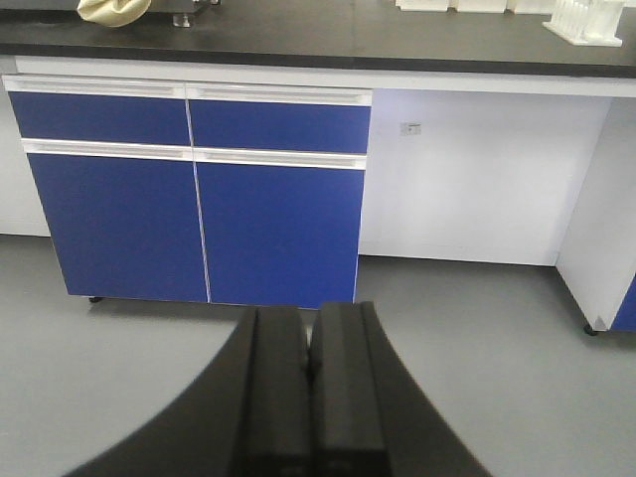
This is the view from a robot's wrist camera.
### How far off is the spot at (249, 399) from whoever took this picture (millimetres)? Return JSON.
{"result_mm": 81}

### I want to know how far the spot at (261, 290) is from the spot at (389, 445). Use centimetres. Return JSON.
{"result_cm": 123.0}

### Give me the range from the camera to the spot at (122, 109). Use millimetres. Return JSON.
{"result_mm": 1059}

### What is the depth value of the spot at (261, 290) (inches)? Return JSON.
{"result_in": 50.4}

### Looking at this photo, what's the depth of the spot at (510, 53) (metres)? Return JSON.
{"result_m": 1.010}

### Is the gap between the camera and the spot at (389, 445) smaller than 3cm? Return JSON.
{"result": false}

